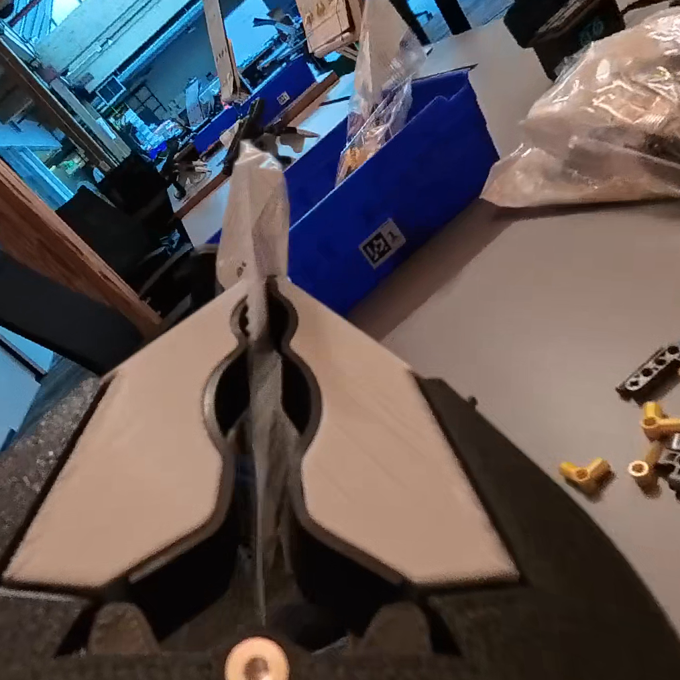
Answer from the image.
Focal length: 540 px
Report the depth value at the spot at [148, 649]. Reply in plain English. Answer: About 55 mm from the camera.
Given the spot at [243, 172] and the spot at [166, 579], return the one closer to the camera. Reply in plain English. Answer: The spot at [166, 579] is nearer the lens.
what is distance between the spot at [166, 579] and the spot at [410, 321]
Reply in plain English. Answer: My estimate is 393 mm.
